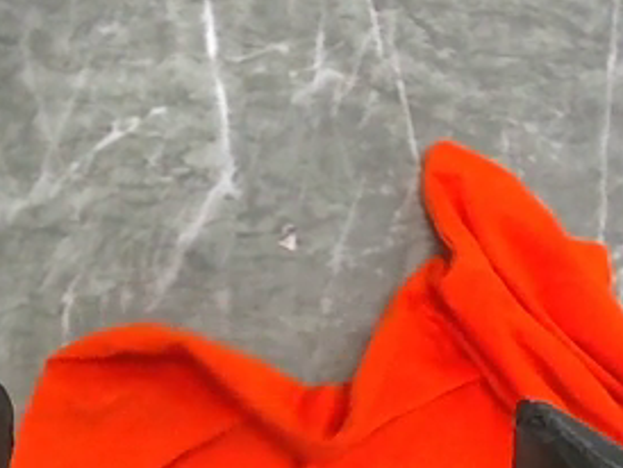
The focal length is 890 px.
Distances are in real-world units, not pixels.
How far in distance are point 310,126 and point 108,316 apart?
0.147m

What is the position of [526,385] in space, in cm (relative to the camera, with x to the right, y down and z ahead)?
(10.7, 7.5, 43.9)

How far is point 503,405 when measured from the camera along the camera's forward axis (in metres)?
0.455

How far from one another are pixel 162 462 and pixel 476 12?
32.4cm

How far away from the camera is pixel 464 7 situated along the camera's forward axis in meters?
0.533

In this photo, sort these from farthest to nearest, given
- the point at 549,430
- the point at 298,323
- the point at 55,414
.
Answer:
the point at 298,323 > the point at 55,414 > the point at 549,430

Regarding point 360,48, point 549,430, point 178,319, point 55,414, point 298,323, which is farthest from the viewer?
point 360,48

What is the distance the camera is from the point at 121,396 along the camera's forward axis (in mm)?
365

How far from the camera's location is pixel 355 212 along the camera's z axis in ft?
1.501

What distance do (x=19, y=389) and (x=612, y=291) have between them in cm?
34.1

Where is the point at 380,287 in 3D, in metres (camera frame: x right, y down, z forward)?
(0.035, 0.028, 0.451)

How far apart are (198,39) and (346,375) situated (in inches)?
7.07

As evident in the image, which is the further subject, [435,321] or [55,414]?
[435,321]

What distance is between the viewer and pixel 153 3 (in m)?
0.439

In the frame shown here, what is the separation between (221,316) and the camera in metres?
0.408

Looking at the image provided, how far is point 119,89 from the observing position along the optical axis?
417 millimetres

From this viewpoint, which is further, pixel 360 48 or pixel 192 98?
pixel 360 48

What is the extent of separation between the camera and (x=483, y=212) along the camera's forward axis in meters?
0.467

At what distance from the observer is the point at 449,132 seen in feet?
1.643

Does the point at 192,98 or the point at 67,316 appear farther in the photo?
the point at 192,98

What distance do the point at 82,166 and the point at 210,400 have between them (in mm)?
118

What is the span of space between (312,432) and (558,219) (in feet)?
0.691

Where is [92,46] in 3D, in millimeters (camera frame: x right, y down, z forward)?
(-101, -86, 417)
